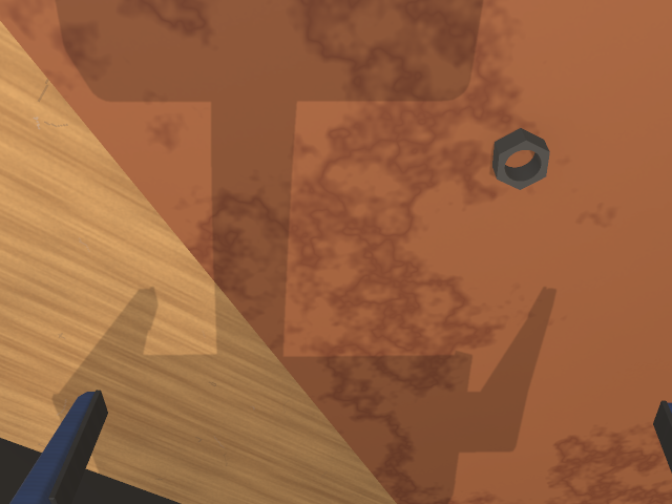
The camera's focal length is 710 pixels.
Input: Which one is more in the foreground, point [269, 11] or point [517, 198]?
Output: Point [269, 11]
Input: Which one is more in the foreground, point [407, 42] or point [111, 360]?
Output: Point [407, 42]
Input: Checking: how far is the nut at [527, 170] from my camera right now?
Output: Approximately 5.4 inches
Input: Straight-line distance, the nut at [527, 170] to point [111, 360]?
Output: Approximately 4.3 inches
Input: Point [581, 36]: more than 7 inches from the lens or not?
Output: Nope
